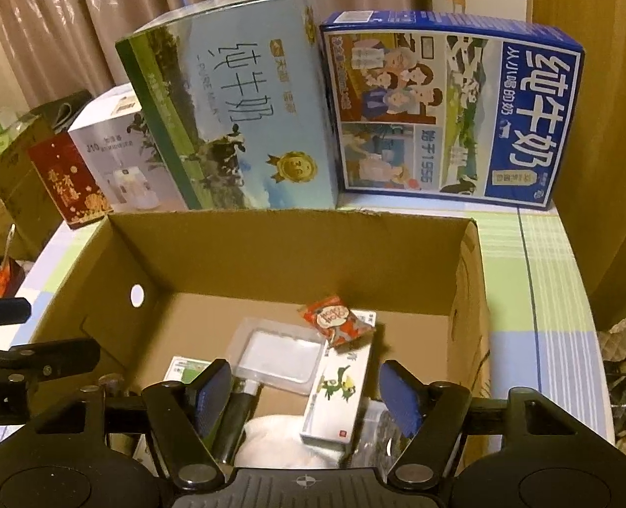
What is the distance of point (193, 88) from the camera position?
34.5 centimetres

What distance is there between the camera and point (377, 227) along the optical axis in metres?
0.27

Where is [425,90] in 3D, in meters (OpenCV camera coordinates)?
(0.117, -0.173, 0.349)

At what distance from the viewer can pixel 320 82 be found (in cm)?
34.2

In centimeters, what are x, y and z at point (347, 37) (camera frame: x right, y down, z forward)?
(3.5, -21.9, 32.6)

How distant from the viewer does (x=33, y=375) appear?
117 millimetres

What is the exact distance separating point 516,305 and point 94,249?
1.357ft

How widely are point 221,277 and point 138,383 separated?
14.3cm

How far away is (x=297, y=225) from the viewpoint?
0.28 m

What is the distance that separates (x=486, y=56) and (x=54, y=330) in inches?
18.57

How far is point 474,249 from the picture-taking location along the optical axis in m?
0.23

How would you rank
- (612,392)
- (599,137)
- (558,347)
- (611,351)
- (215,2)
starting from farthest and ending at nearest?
(611,351)
(612,392)
(599,137)
(215,2)
(558,347)

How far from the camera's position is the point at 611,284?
2.040ft

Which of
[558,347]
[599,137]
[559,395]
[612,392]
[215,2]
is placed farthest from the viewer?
[612,392]

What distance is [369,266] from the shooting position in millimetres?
302

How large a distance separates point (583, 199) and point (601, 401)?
380 mm

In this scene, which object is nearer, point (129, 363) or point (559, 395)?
point (559, 395)

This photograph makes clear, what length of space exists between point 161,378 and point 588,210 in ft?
2.23

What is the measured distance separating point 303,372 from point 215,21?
335 millimetres

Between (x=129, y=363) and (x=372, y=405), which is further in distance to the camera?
(x=129, y=363)

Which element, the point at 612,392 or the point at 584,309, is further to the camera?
the point at 612,392

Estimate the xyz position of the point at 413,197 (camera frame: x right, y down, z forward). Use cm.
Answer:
(12.8, -7.3, 45.7)

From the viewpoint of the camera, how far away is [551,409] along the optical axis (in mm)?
72
